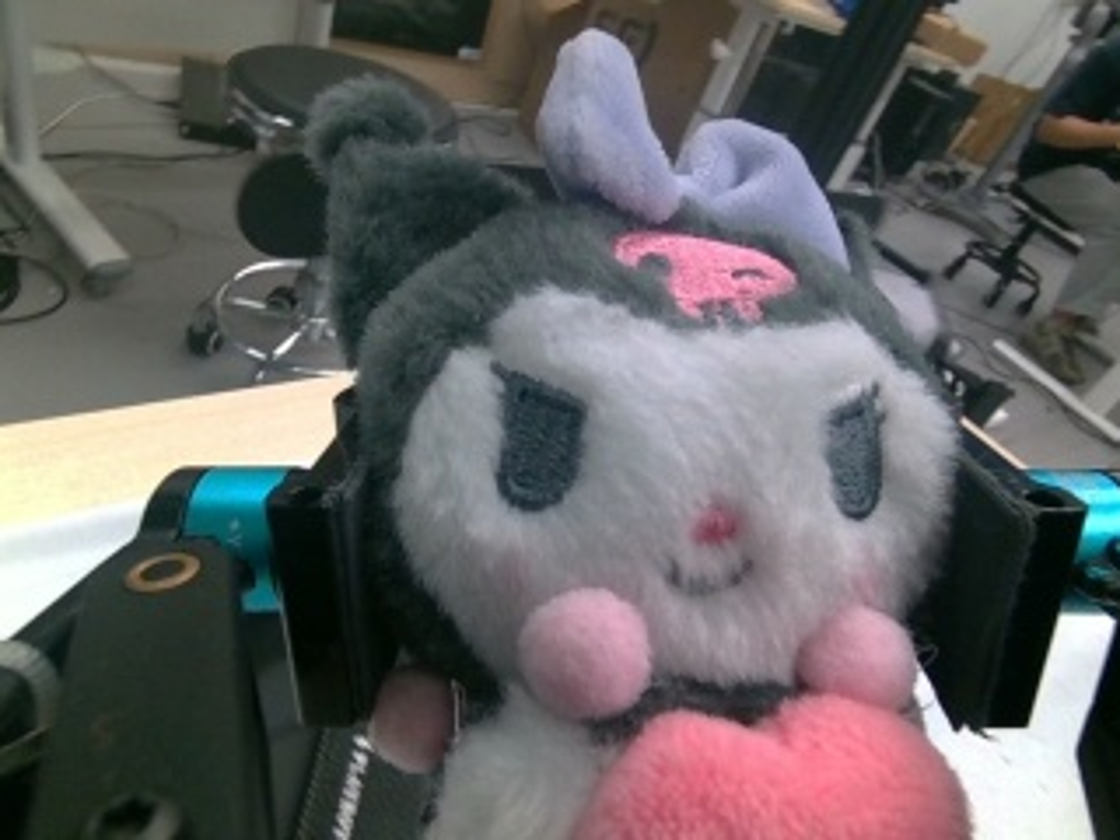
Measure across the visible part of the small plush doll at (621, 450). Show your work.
True size ≈ 6.2 cm
Edges: (369, 478), (950, 415)
Size in the image = sqrt((950 - 369)^2 + (478 - 415)^2) = 584 px
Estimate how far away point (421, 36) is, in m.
2.504
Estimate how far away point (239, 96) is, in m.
0.958
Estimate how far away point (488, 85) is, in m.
2.620
